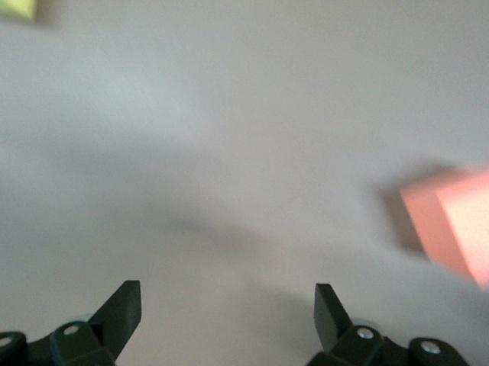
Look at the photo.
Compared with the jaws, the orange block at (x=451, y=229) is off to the right.
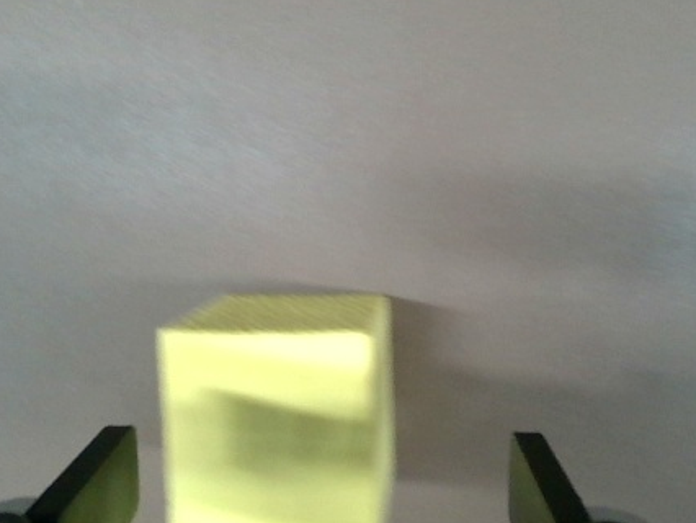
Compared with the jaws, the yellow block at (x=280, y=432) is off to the left.
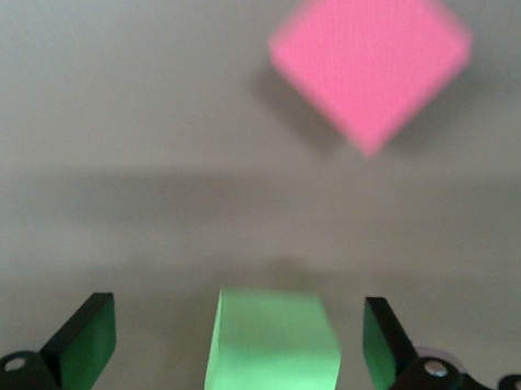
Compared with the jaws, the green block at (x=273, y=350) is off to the right.
